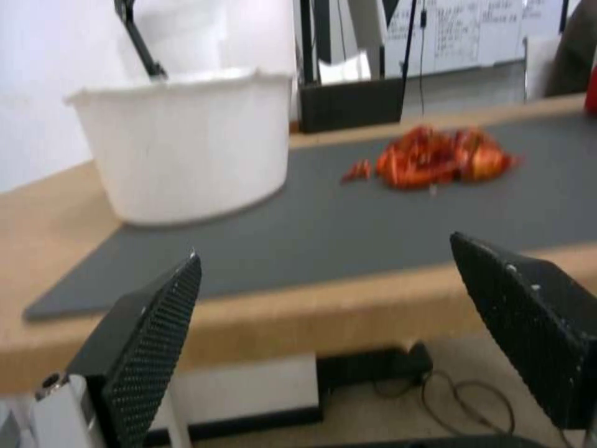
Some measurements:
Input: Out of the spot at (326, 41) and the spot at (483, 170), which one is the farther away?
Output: The spot at (326, 41).
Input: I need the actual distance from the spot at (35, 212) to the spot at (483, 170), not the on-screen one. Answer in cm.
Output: Approximately 50.1 cm.
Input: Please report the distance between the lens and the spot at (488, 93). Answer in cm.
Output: Approximately 263.6 cm.
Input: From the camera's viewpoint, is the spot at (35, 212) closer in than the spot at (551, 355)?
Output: No.
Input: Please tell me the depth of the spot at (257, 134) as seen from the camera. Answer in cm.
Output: Approximately 27.0 cm.
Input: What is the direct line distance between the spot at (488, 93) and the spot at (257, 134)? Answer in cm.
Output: Approximately 304.8 cm.
